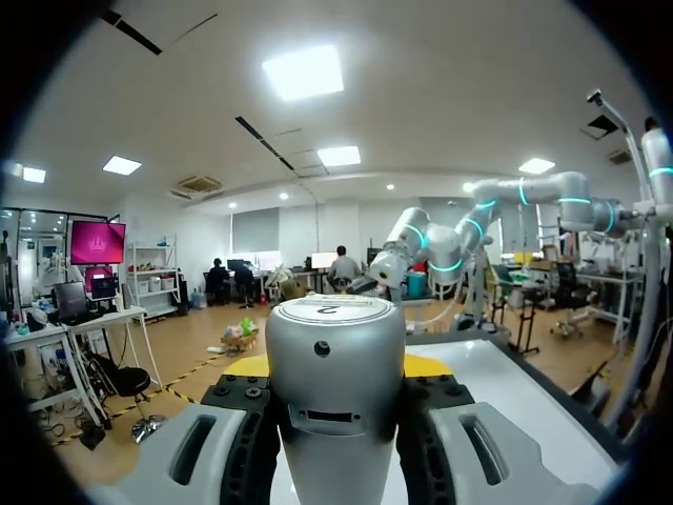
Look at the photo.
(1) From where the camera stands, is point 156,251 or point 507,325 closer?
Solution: Point 507,325
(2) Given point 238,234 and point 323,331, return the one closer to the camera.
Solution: Point 323,331
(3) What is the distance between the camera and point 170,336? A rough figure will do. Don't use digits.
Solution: Two hundred forty-nine centimetres
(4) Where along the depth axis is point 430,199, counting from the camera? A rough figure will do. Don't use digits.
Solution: Four hundred ninety-three centimetres
